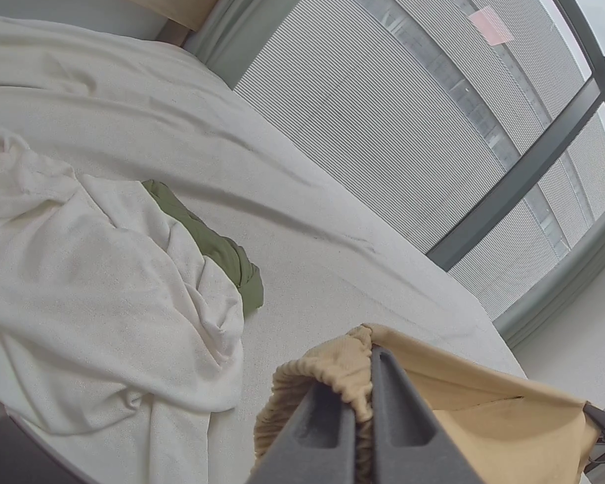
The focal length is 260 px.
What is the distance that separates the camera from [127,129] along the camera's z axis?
0.306 meters

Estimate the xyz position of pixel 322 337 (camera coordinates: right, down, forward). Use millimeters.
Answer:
(21, 115, 301)

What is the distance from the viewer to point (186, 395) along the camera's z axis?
0.433 ft

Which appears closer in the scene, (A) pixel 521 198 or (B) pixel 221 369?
(B) pixel 221 369

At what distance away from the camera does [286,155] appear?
71.4 cm

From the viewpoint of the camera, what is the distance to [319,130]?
1.057 metres

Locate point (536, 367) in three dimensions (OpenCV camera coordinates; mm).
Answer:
(1530, 932, 1203)

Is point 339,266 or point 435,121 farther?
point 435,121

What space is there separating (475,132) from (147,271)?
4.598 feet

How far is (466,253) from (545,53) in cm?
124.1

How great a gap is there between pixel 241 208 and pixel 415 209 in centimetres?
108.4

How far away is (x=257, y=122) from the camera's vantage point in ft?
2.503

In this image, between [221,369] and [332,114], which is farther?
[332,114]

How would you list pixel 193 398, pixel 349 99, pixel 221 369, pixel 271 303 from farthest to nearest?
pixel 349 99 > pixel 271 303 > pixel 221 369 > pixel 193 398

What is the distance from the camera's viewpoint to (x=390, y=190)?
46.42 inches

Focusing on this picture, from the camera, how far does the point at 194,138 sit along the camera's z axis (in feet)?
1.393

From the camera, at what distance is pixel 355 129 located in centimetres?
105.1

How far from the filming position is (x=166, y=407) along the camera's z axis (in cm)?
11.9

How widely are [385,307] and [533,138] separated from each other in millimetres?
1414

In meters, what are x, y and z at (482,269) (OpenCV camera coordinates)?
(1.056, 0.187, 1.285)

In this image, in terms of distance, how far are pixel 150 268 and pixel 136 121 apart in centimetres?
29.1

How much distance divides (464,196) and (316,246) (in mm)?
1141

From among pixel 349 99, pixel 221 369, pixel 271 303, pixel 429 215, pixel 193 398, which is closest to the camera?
pixel 193 398
